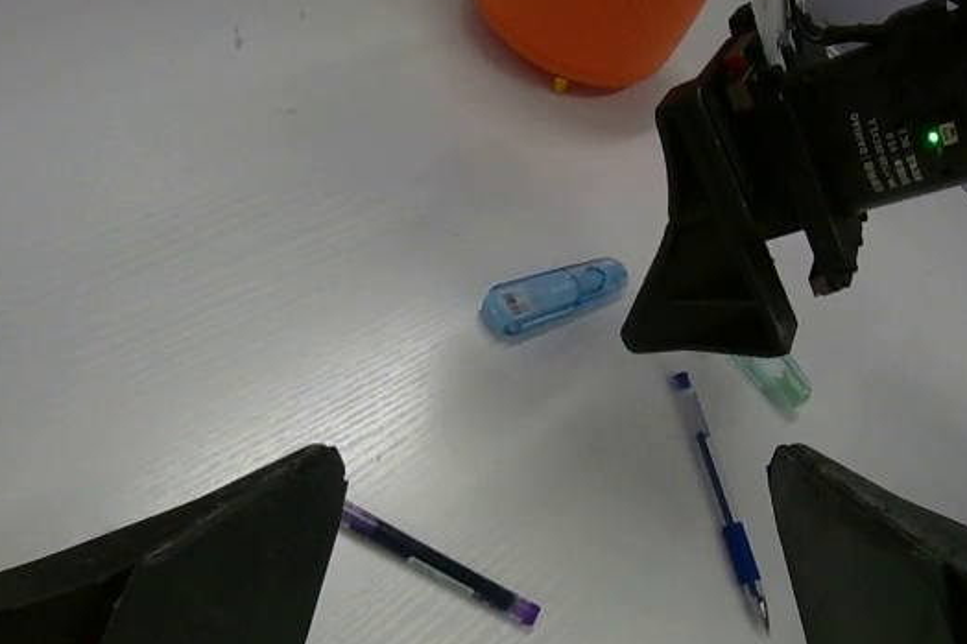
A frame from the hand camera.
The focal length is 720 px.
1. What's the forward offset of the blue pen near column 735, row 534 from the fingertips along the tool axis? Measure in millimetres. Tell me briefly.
Around 81 millimetres forward.
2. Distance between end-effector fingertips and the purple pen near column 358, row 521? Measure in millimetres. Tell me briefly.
Looks like 167 millimetres.
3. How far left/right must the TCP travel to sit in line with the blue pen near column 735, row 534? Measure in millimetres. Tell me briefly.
81 millimetres right, more or less.
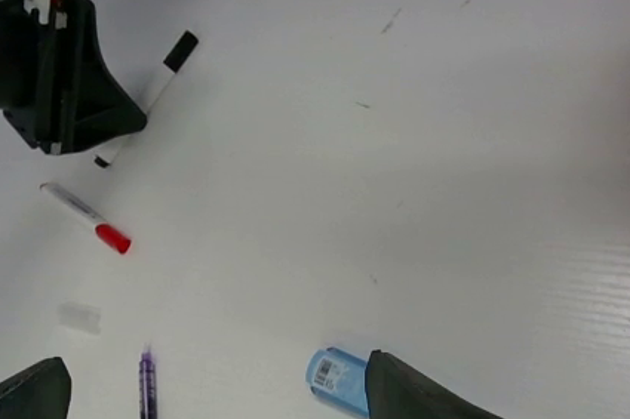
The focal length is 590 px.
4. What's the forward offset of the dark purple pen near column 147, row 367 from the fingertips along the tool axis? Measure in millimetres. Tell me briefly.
Around 124 millimetres forward.
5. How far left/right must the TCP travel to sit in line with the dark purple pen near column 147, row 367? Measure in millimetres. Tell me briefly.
51 millimetres left, more or less.
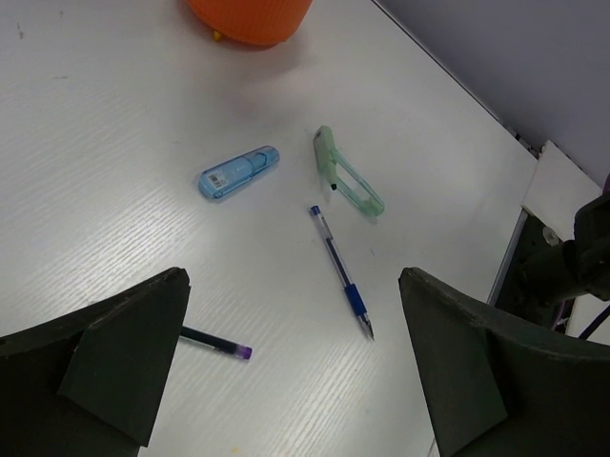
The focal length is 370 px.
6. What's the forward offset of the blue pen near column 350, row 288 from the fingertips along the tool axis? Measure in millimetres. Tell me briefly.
Around 97 millimetres forward.
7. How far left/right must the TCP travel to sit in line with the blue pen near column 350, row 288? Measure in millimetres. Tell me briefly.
46 millimetres right, more or less.
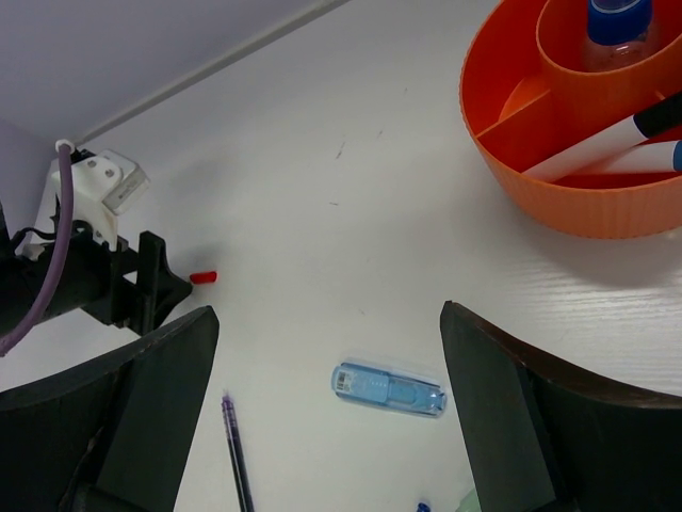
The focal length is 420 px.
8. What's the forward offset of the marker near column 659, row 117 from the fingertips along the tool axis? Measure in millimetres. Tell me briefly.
Around 72 millimetres forward.
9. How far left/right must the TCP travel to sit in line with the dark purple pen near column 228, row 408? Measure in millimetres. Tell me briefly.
98 millimetres left, more or less.
